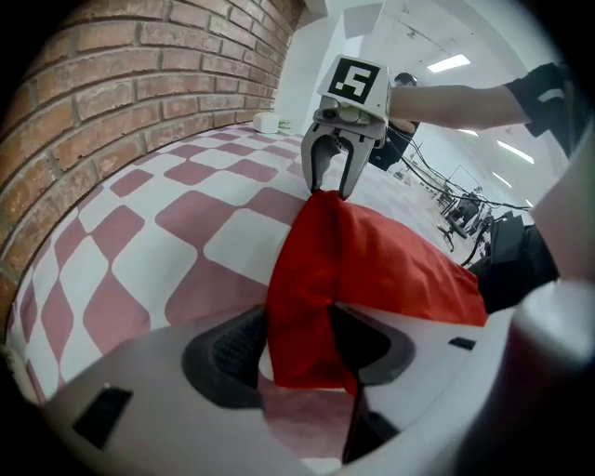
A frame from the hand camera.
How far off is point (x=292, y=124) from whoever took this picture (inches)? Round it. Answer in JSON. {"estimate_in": 26}
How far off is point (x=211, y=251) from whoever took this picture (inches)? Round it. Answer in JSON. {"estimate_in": 5}
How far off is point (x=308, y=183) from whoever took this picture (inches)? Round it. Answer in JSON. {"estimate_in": 8}
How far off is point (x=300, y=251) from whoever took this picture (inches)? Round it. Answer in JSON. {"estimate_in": 5}
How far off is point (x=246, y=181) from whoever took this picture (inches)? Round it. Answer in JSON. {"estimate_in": 8}
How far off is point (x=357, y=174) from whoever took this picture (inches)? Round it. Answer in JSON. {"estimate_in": 7}
